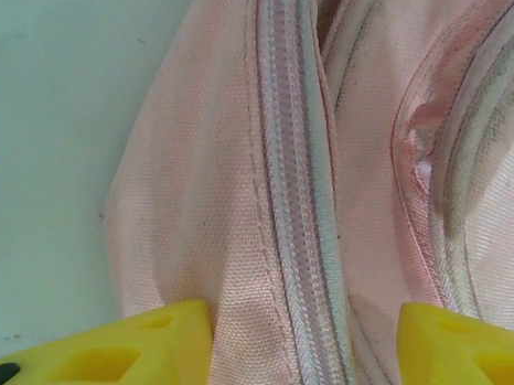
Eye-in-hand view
On the horizontal axis of the image, the pink backpack at (394, 116) is positioned relative to the gripper on the right.
The vertical direction in the image that takes the gripper toward the pink backpack at (394, 116) is up.
